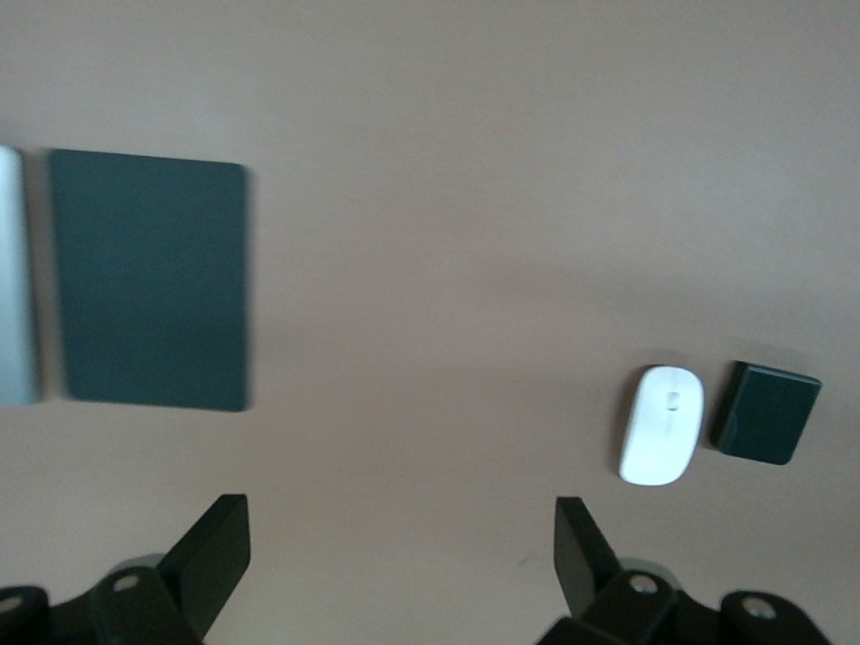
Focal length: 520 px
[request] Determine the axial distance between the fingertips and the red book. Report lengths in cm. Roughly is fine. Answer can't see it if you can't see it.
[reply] can't see it
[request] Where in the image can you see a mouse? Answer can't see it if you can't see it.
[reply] column 663, row 426
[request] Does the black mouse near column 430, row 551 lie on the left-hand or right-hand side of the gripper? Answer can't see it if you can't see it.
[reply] can't see it
